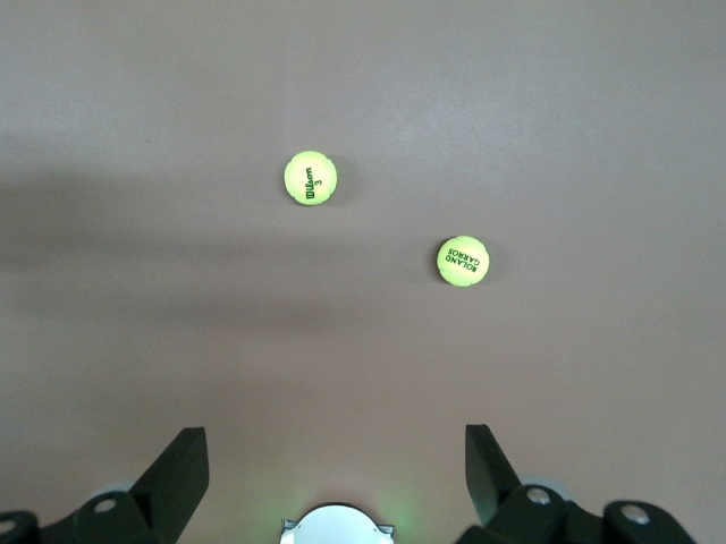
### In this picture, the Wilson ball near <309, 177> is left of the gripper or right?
Going by the photo, left.

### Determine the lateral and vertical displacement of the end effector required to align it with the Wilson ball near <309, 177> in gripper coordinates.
Go 5.6 cm left and 13.5 cm up.

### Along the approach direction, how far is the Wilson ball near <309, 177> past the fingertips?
About 40.5 cm.

